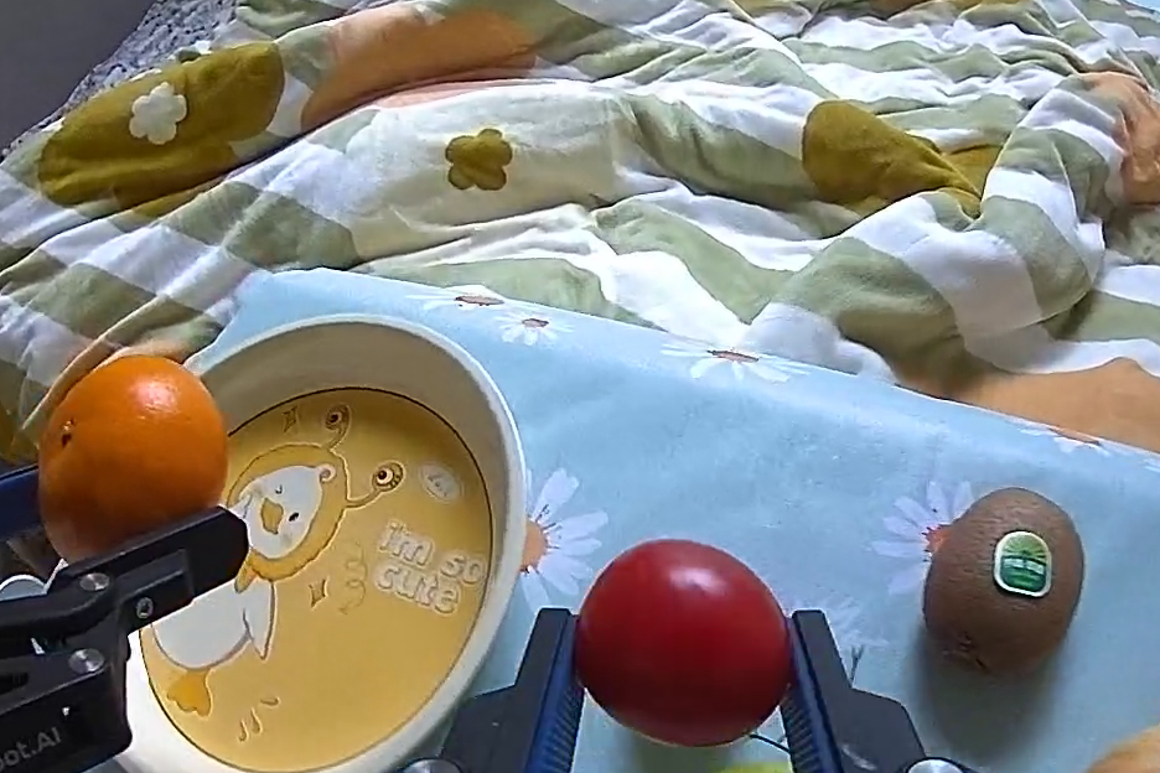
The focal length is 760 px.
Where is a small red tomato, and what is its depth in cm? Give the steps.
Pixel: (683, 639)
Endpoints: (640, 733), (729, 555)
Span in pixels = sqrt((729 - 640)**2 + (733 - 555)**2) = 199 px
True span ~ 2.9 cm
Depth = focal length * true span / span in pixels = 760 * 2.9 / 199 = 11.1 cm
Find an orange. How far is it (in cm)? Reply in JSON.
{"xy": [131, 450], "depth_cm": 14.2}
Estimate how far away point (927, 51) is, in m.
0.773
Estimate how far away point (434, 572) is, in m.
0.257
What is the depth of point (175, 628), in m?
0.251
